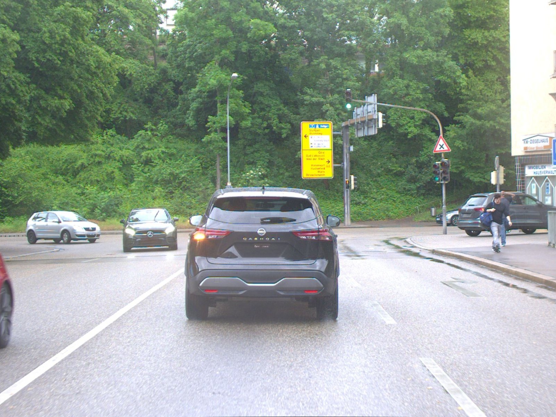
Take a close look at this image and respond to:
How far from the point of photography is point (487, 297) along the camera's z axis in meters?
17.9

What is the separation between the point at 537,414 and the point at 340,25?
2818 inches

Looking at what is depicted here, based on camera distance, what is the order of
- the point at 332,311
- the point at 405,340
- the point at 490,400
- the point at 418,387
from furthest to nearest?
1. the point at 332,311
2. the point at 405,340
3. the point at 418,387
4. the point at 490,400

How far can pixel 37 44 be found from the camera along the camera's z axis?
41.1 m

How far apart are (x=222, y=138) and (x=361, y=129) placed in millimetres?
9041

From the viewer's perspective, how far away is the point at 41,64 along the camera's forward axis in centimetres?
4199

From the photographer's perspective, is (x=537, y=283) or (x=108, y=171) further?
(x=108, y=171)

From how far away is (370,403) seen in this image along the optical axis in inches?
339

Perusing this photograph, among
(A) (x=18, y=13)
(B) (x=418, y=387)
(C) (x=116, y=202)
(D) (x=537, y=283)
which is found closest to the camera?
(B) (x=418, y=387)

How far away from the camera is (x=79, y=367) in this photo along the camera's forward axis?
10392 millimetres

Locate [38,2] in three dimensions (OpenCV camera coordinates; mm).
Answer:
(-8490, -7250, 42256)

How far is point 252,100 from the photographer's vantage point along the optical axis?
76.8 meters

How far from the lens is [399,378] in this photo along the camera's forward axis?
973 cm

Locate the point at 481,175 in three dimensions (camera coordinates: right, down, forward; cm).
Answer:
(1334, -216, 7767)

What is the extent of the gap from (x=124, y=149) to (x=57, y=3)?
36329 millimetres

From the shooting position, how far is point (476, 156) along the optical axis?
7916 centimetres

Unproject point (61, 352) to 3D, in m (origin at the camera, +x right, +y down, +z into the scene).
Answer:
(-2.05, 1.36, 11.32)

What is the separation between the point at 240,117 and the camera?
76258 millimetres

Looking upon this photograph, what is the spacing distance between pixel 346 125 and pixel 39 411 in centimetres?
6885

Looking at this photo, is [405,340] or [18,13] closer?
[405,340]

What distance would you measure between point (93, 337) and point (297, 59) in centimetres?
6676

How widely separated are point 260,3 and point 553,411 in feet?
233

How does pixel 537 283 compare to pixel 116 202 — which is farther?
pixel 116 202
